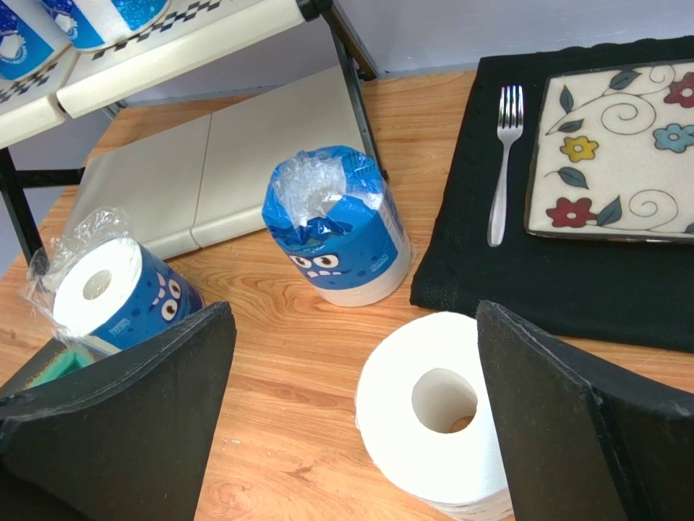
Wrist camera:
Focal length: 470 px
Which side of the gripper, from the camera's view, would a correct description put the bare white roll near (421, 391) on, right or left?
right
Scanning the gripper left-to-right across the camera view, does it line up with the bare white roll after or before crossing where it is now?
after
